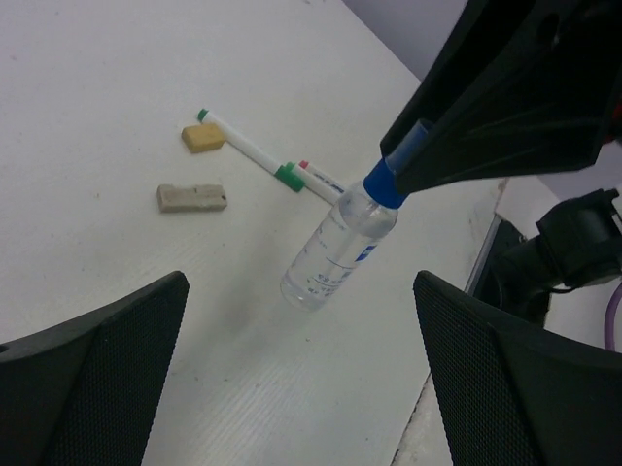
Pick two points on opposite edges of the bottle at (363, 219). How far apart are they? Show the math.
True span ≈ 3.1 cm
Endpoints: (339, 198), (383, 237)
Apparent span = √((383 - 339)² + (237 - 198)²) = 59 px
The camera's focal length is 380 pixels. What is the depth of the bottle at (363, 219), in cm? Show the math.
Depth = focal length · true span / apparent span = 380 · 3.1 / 59 = 20.0 cm
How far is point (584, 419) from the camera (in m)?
0.06
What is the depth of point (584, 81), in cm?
13.4
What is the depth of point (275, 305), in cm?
31.3
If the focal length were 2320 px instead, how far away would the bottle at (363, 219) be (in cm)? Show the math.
Depth = focal length · true span / apparent span = 2320 · 3.1 / 59 = 121.9 cm
